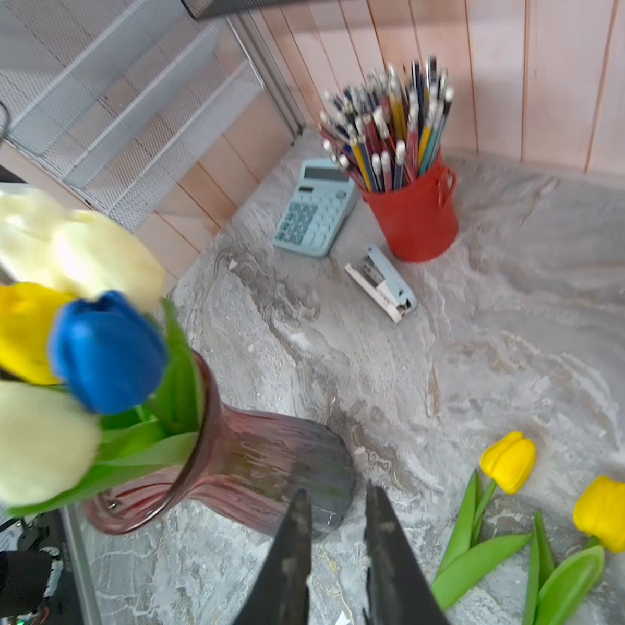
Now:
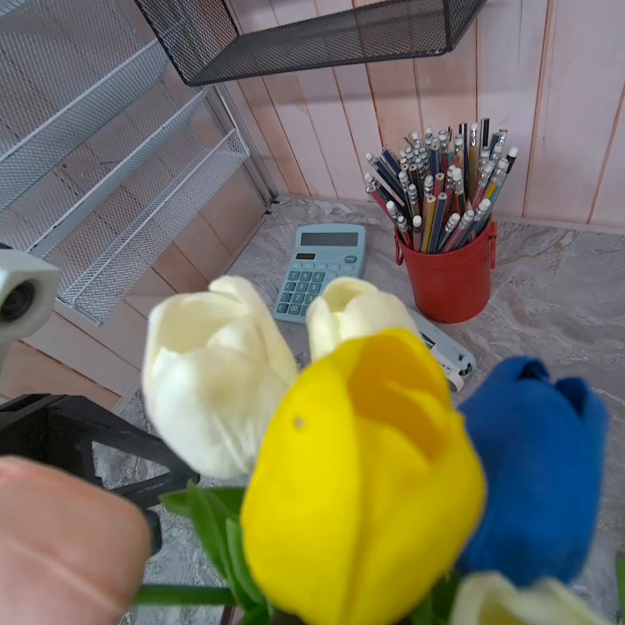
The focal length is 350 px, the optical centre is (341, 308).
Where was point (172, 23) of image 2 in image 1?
out of view
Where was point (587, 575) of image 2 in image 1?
[447, 480]
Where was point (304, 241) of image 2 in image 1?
[307, 175]
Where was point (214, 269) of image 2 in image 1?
[242, 197]
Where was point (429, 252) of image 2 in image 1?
[375, 192]
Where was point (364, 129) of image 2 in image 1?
[370, 59]
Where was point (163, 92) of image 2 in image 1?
[186, 24]
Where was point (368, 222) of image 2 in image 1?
hidden
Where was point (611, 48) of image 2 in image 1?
out of view
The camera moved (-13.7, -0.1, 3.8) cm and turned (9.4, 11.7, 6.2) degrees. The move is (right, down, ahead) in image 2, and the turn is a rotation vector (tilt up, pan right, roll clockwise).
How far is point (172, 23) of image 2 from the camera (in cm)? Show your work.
In image 1: out of view, so can't triangulate
Depth by eye ≈ 41.3 cm
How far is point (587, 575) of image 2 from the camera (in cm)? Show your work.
In image 1: (447, 480)
Lens distortion: small, but non-square pixels can throw off triangulation
Depth by eye ≈ 26.7 cm
